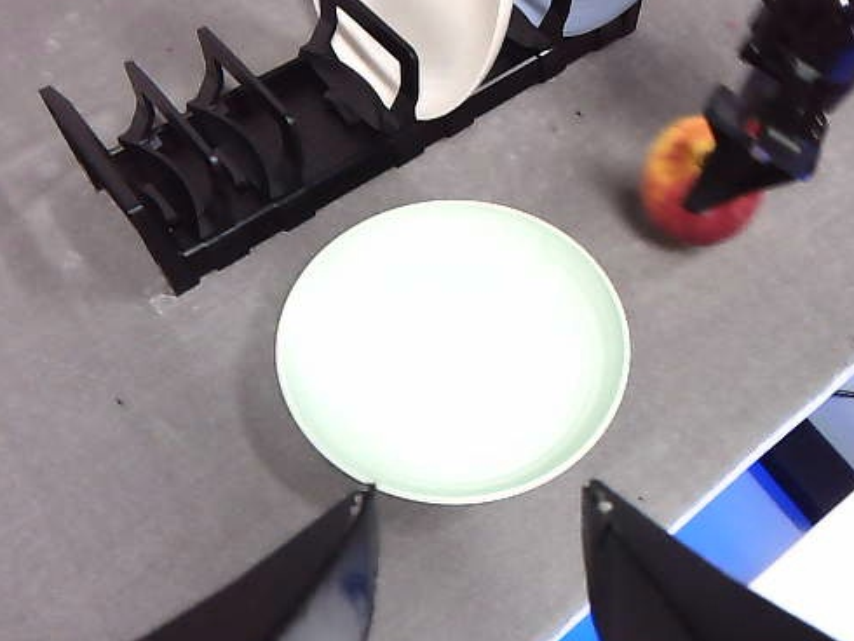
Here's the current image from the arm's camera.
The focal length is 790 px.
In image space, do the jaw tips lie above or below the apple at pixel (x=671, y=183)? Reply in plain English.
In the 2D image, the jaw tips are below the apple at pixel (x=671, y=183).

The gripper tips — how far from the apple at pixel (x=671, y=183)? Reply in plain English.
roughly 40.2 cm

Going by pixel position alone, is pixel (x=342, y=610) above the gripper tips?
no

